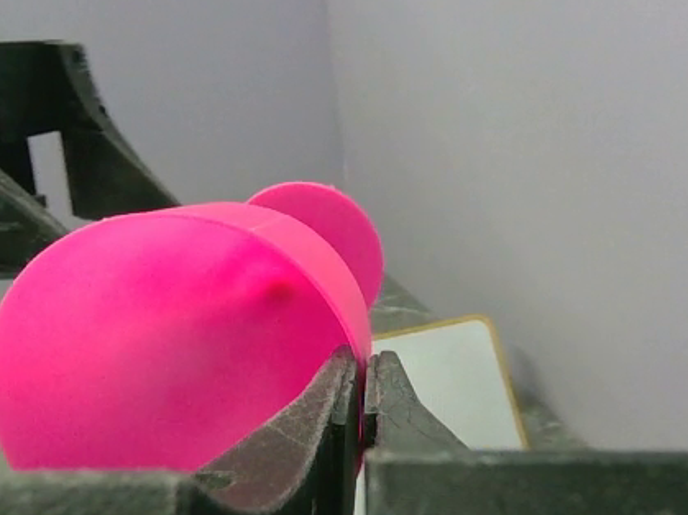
Relative to the camera, is the point at (43, 263) nearer than the point at (168, 489)? (Y/N)
N
Relative to the camera, is the point at (265, 7) nearer than the point at (319, 273)? (Y/N)
N
Relative to the camera, is the point at (659, 128) nearer than the point at (273, 233)? (Y/N)
N
What's the distance to the point at (457, 110) from the camera position in centimetres? Digits only.
75.7
How much distance lies between the point at (273, 233) and the point at (168, 489), point to point in centimetres? Digits only.
11.3
